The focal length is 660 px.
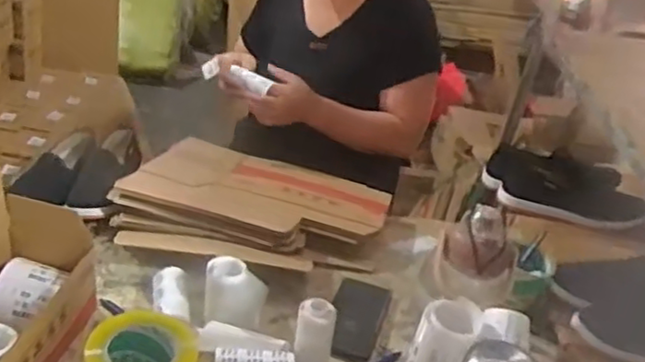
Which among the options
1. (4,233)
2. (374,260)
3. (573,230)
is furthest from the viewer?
(573,230)

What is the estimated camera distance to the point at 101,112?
174.5cm

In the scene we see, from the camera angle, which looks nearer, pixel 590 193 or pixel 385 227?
pixel 385 227

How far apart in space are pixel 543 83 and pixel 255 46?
1.127 metres

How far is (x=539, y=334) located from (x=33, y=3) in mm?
1447

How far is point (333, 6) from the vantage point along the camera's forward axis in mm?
1452

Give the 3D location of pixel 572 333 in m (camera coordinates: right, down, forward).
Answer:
(0.373, 0.232, 1.039)

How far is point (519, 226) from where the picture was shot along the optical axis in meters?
1.323

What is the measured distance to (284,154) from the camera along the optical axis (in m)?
1.651

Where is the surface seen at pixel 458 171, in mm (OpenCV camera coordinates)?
(481, -30, 2465)

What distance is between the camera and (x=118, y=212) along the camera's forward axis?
105.9cm

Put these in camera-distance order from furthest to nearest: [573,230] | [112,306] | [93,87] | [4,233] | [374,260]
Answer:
1. [93,87]
2. [573,230]
3. [374,260]
4. [112,306]
5. [4,233]

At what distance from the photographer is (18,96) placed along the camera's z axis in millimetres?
1722

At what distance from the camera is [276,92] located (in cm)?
130.7

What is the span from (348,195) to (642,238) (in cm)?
52.0

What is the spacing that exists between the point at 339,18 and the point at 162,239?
0.697m

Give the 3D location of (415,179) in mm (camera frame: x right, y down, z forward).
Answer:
(360, -5, 2674)

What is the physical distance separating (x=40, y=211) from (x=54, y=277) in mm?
100

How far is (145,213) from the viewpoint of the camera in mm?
1073

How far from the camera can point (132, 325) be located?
29.34 inches

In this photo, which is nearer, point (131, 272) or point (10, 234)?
point (10, 234)

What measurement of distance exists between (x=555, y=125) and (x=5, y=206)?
1.823 meters
